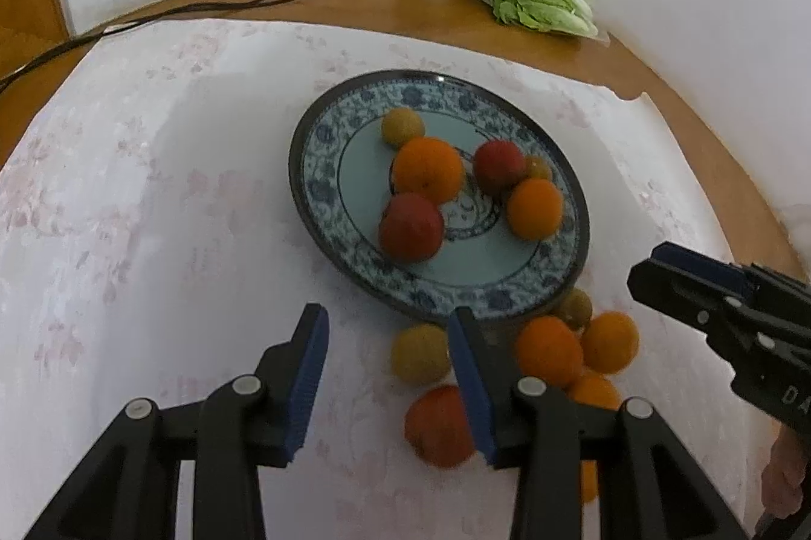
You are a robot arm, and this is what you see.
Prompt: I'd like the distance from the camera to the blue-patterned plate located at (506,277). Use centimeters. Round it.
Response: The blue-patterned plate located at (506,277) sits about 18cm away.

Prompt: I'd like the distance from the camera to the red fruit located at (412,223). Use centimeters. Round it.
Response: The red fruit located at (412,223) sits about 16cm away.

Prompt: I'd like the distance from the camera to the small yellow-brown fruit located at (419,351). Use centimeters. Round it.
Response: The small yellow-brown fruit located at (419,351) sits about 14cm away.

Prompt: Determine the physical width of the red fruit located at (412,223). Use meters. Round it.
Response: The red fruit located at (412,223): about 0.03m.

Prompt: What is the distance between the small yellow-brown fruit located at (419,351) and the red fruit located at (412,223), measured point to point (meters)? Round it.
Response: Looks like 0.05m.

